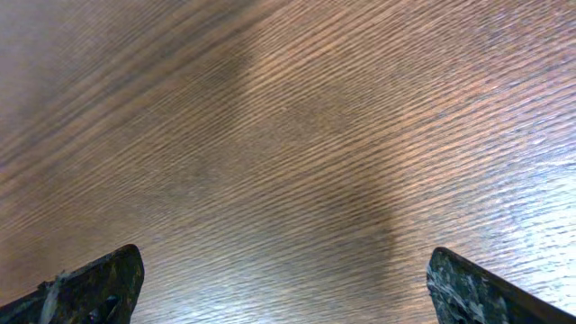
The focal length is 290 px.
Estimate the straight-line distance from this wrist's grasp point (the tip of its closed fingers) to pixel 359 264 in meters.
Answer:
0.044

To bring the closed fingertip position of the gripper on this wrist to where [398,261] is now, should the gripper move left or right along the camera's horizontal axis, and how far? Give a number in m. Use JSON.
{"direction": "right", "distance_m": 0.046}

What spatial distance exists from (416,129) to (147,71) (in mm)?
138

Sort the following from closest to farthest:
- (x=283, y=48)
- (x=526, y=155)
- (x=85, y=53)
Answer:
(x=526, y=155) < (x=283, y=48) < (x=85, y=53)

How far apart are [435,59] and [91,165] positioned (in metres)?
0.191

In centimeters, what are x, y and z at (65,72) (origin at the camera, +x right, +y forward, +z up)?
(-13.7, 17.9, 5.5)

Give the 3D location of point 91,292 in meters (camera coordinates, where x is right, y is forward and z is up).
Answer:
(-0.047, 0.070, -0.032)

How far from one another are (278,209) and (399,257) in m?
0.055

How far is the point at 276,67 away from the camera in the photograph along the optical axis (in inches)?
5.20

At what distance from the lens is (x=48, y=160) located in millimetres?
189

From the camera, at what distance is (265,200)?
0.137 metres

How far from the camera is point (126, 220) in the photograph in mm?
168

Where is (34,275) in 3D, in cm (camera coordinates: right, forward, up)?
(-17.4, 20.1, -8.0)

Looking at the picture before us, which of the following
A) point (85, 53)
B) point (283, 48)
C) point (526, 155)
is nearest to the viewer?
point (526, 155)

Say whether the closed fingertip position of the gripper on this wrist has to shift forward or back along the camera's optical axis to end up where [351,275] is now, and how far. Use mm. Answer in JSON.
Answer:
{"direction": "forward", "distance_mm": 31}

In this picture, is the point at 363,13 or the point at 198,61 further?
the point at 198,61

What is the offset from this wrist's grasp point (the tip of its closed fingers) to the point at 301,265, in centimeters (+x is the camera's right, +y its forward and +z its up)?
(0.7, 3.9, -1.3)

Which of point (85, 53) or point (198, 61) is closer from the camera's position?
point (198, 61)

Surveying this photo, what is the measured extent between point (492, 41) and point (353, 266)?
0.333 feet

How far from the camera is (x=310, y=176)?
0.424ft

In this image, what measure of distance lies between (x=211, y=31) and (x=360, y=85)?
0.255 ft

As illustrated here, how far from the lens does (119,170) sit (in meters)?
0.168

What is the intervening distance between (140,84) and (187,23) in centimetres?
4.2

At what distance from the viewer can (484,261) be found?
108mm

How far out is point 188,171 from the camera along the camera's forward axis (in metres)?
0.151

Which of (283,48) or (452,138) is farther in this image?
(283,48)

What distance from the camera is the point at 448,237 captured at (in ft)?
0.367
